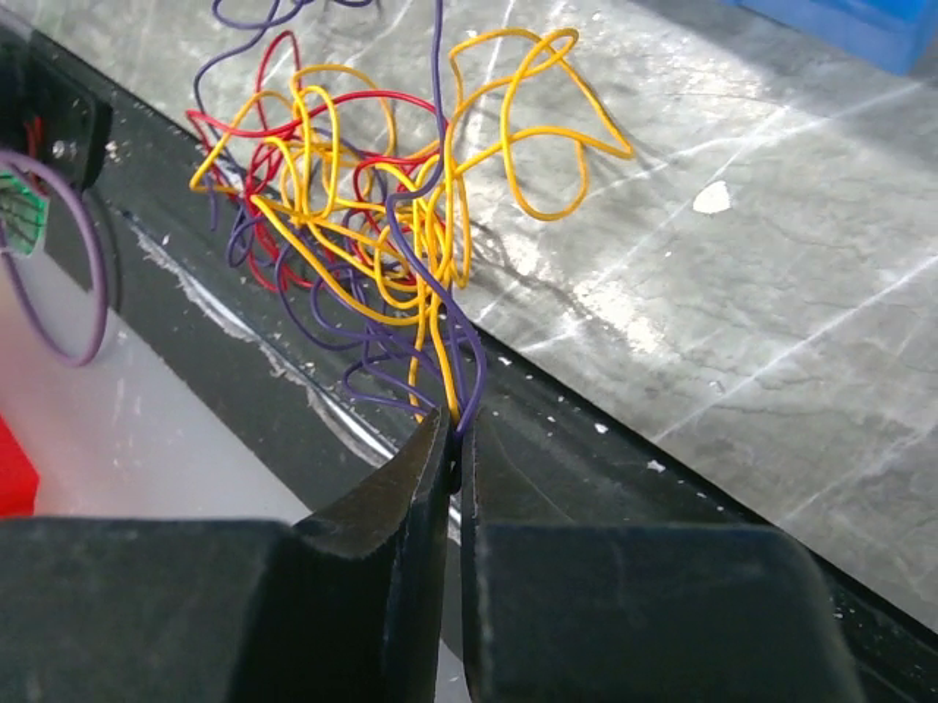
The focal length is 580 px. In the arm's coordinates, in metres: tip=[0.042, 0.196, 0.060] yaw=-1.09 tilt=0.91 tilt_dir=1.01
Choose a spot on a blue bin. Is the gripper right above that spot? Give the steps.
Blue bin: at (890, 32)
Spot straight below the gripper: (557, 384)
Gap right in the picture ≈ 0.086 m
Gap up in the picture ≈ 0.080 m
Picture right, in the arm's axes = (cos(yaw), sin(yaw)) = (cos(-1.09), sin(-1.09)) = (0.462, -0.887)
Picture up, in the arm's axes = (-sin(yaw), cos(yaw)) = (0.887, 0.462)
Move = gap right · picture right + gap up · picture up = 0.086 · (0.462, -0.887) + 0.080 · (0.887, 0.462) = (0.111, -0.039) m
Goal = tip + move = (0.042, 0.196) + (0.111, -0.039) = (0.153, 0.157) m
Distance to move = √(0.111² + (-0.039)²) = 0.118 m
Lined up (within 0.02 m)? 0.118 ≥ 0.02, so no
